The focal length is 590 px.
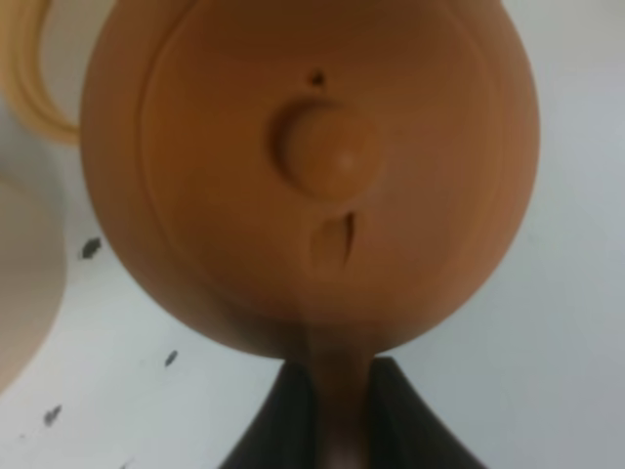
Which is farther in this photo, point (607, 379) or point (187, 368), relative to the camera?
point (607, 379)

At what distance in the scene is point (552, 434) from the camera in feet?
1.562

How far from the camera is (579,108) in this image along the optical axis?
1.316ft

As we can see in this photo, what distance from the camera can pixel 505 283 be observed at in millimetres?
457

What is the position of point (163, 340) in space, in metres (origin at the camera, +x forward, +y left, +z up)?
(0.308, 0.078, -0.054)

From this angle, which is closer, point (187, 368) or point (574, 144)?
point (187, 368)

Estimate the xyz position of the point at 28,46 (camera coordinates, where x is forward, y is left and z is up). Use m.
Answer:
(0.169, 0.080, 0.053)

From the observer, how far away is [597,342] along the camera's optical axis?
0.443 meters

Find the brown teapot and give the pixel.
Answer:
[312, 166]

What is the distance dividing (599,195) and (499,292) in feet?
0.330

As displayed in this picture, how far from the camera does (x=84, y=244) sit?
9.05 inches

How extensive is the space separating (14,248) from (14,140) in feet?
0.114

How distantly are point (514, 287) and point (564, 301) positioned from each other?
0.036m

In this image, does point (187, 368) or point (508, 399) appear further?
point (508, 399)

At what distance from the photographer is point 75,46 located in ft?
0.527

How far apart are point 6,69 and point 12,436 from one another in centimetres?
15.6

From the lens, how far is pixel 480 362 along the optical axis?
0.481 meters

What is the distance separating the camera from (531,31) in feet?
1.294
